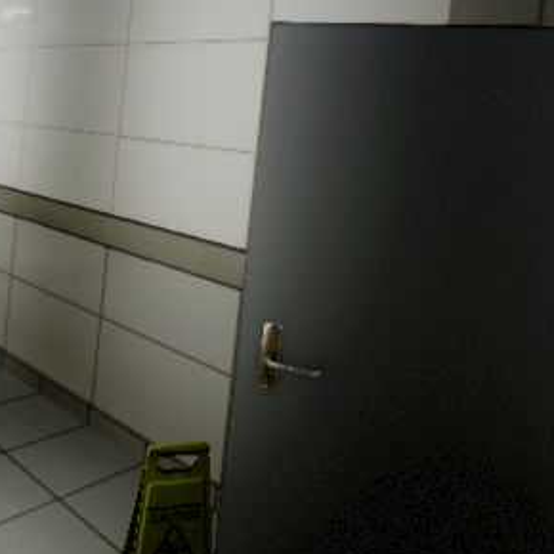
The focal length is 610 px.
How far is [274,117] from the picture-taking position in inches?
76.1

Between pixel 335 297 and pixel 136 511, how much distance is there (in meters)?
1.02

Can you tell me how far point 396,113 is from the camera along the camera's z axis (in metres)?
1.78

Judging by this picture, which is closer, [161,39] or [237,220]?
[237,220]

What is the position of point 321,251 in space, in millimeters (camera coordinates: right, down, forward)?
(139, -93, 1948)

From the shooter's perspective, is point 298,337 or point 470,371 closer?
point 470,371

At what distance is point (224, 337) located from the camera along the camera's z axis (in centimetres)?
286

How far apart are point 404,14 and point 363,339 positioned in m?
1.17

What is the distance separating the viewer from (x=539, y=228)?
5.56 feet

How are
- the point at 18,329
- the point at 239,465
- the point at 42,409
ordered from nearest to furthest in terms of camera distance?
the point at 239,465 < the point at 42,409 < the point at 18,329

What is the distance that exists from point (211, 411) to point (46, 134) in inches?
78.5

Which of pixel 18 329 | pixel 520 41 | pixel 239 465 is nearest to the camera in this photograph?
pixel 520 41

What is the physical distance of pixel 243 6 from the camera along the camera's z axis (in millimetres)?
2581

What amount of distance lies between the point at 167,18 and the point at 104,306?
5.23 ft

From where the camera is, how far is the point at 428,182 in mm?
1785

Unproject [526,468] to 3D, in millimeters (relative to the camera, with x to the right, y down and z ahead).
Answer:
(678, 503, 1826)

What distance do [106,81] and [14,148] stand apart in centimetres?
106

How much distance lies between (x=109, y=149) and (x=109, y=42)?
0.60 metres

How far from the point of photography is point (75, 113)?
3453 mm

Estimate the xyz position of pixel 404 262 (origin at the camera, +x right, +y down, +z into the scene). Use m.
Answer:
(0.38, -0.06, 1.86)

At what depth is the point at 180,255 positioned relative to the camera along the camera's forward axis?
292cm

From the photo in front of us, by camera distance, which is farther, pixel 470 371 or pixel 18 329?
pixel 18 329

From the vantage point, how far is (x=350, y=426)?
6.59ft
